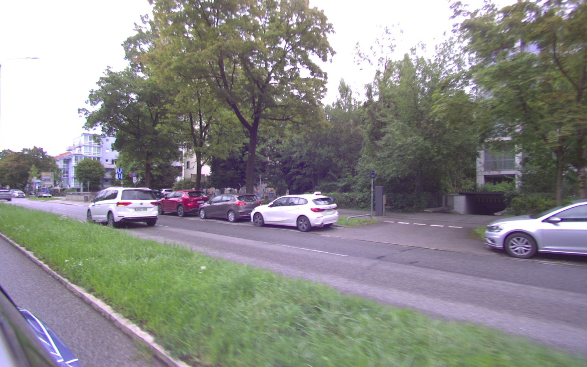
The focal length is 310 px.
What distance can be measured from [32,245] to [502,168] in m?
34.5

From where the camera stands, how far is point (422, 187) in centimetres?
1911

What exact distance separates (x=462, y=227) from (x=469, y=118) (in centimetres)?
419

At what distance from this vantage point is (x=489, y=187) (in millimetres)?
26644

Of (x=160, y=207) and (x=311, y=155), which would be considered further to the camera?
(x=311, y=155)

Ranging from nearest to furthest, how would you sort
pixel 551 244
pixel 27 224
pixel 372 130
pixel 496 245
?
pixel 551 244
pixel 496 245
pixel 27 224
pixel 372 130

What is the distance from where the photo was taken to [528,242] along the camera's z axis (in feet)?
24.6

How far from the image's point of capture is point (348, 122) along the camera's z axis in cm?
3082

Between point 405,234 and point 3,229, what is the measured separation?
1329cm

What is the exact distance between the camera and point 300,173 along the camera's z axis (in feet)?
128

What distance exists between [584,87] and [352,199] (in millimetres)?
14136

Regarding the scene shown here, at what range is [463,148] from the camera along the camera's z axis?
17527 mm

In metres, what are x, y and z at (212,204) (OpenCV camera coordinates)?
(-4.16, 1.18, 16.61)

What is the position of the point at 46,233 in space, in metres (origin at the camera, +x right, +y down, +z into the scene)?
(-6.61, 1.36, 8.33)

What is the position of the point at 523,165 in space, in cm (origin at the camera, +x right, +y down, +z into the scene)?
(1756, -123, 2282)

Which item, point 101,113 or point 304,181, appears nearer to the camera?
point 101,113

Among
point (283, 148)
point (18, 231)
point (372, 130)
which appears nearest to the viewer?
point (18, 231)

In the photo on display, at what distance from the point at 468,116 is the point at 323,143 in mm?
26113

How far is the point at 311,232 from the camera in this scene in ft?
39.3

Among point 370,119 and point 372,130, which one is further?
point 370,119

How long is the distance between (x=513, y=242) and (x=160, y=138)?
988 inches

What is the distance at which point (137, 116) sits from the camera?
27.5m

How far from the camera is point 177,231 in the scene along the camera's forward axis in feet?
38.3
